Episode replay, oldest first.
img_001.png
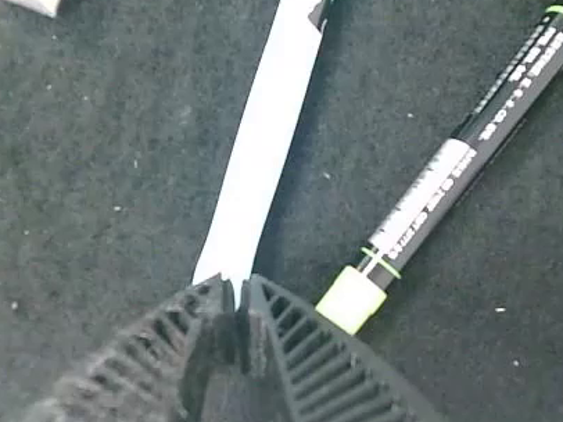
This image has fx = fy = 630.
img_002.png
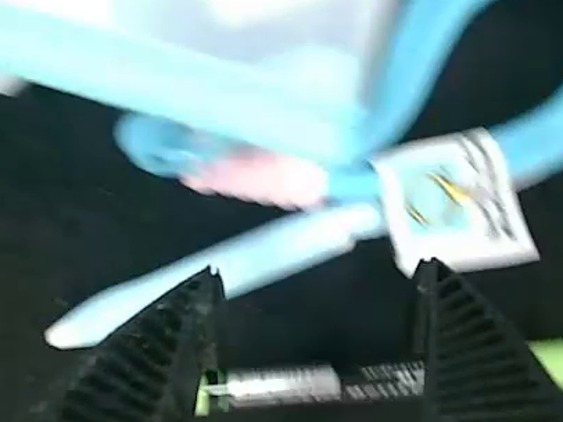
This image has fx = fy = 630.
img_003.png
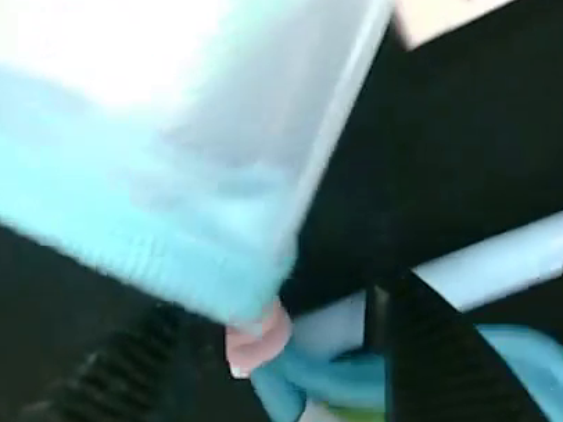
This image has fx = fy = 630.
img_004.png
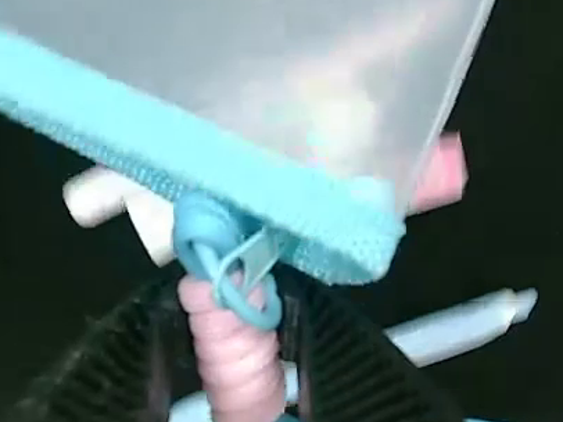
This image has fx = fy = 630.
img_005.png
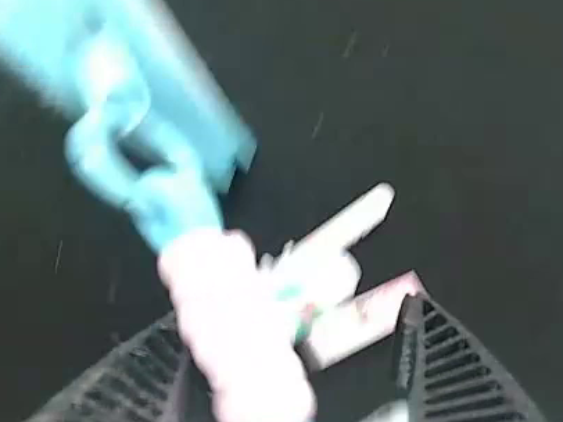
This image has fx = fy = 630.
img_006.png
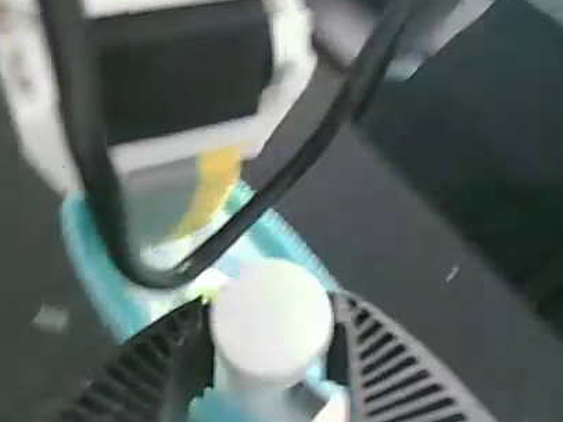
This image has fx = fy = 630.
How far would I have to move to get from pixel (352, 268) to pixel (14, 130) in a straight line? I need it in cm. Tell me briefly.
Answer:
approx 22.4 centimetres
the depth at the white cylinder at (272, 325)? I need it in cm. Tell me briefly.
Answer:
Roughly 12.6 centimetres.
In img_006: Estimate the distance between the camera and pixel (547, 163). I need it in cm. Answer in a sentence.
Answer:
It's about 69.4 centimetres away.
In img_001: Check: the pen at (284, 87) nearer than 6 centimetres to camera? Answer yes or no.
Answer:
No.
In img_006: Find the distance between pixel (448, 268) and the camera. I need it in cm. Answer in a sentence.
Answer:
Its depth is about 45.9 centimetres.
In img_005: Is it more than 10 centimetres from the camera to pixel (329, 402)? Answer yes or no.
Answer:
Yes.
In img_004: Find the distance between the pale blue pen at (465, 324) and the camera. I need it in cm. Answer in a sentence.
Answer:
I'd estimate 23.2 centimetres.
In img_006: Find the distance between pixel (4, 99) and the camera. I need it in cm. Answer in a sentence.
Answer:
It's roughly 38.4 centimetres from the lens.
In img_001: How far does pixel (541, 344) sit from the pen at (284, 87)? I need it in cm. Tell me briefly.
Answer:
Straight line: 7.8 centimetres.
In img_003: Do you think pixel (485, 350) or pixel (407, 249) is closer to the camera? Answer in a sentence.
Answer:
I'd say pixel (485, 350).
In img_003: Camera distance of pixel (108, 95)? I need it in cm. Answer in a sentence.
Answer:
Its depth is about 12.5 centimetres.
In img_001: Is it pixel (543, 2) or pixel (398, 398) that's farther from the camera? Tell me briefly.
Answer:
Probably pixel (543, 2).
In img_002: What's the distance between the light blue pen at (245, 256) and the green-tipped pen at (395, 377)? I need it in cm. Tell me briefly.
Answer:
6.0 centimetres or so.
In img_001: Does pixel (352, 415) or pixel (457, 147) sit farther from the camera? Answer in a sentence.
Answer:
Pixel (457, 147) is more distant.
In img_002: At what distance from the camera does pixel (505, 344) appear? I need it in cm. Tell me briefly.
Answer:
10.4 centimetres or so.
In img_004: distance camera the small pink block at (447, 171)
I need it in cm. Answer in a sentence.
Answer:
The camera is 21.6 centimetres from the small pink block at (447, 171).
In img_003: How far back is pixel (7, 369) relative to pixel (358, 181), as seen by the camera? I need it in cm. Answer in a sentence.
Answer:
I'd say 2.7 centimetres.
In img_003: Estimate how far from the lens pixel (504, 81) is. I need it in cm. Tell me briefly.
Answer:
Estimated at 12.2 centimetres.
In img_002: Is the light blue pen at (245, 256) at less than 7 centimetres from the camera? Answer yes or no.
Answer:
No.
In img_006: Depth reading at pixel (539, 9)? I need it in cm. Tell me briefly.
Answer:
Roughly 65.8 centimetres from the viewpoint.
